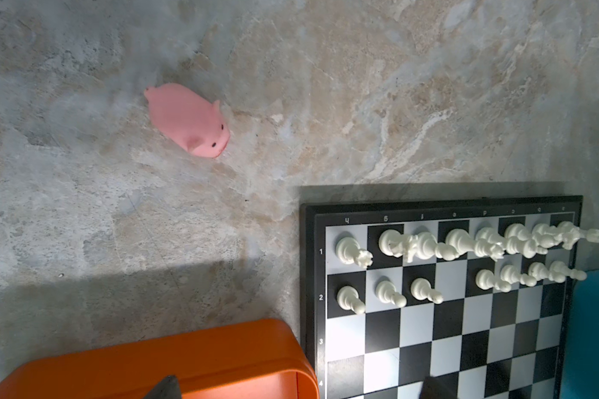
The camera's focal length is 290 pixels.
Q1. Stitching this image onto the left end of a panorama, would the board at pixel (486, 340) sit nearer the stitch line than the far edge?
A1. Yes.

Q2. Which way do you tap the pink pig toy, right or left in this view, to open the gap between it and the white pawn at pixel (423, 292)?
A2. Left.

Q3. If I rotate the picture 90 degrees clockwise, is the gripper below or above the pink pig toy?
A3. Below.

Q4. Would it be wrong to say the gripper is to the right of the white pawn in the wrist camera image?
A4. Yes.

